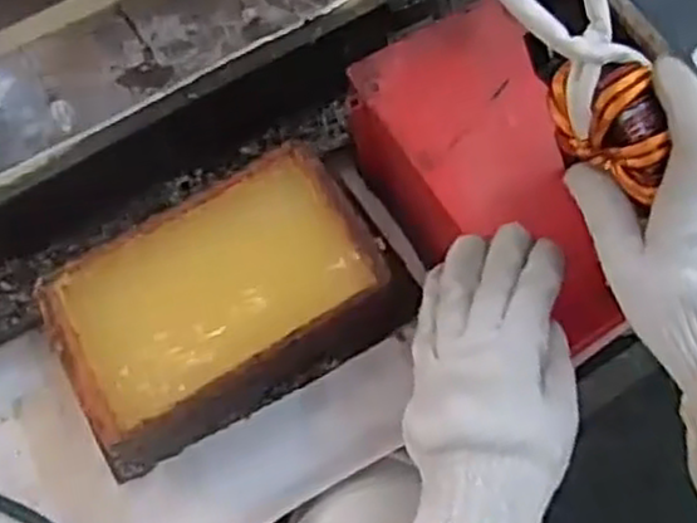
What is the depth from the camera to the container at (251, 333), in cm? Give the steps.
Opposite edges: (72, 389), (371, 224)
True span across the line of sight ≈ 22.7 cm
Span in pixels = √((371 - 72)² + (389 - 224)²) = 342 px
Focal length ≈ 920 px
Depth = focal length × true span / span in pixels = 920 × 22.7 / 342 = 61.1 cm
